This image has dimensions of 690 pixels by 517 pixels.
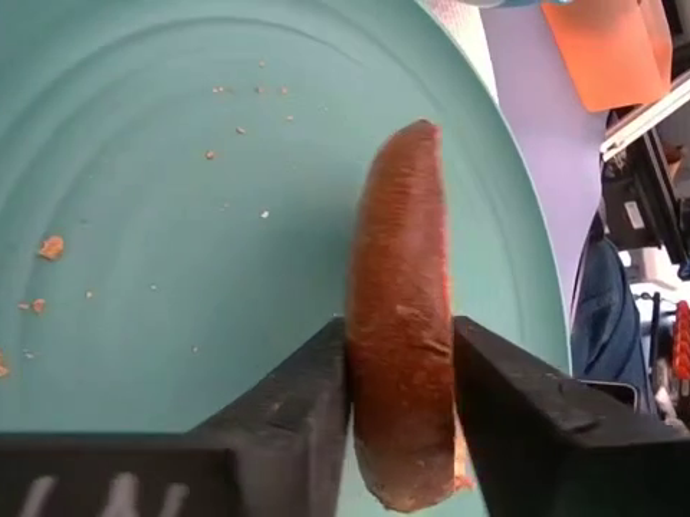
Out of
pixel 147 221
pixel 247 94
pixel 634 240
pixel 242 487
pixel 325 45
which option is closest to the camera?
pixel 242 487

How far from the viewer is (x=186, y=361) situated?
0.411 feet

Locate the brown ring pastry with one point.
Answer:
(401, 303)

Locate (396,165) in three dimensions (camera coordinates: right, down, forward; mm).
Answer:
(12, -22, 108)

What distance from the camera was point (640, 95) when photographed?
0.425 meters

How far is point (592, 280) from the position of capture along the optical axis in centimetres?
44.1

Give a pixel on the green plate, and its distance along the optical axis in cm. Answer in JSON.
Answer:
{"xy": [151, 244], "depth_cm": 12.2}

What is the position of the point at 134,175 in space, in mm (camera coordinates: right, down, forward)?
(-53, -21, 119)

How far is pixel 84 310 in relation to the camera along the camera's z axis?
0.108 meters

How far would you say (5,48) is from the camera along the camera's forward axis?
0.298 feet

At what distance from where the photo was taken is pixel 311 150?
6.71 inches

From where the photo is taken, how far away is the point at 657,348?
9.079ft

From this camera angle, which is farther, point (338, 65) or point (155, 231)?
point (338, 65)

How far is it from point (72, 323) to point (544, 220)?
0.672 feet

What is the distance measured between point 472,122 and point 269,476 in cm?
20.4

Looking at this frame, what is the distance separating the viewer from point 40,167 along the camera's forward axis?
3.91 inches

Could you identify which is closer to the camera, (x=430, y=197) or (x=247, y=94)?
(x=430, y=197)

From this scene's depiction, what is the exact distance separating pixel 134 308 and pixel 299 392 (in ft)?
0.218
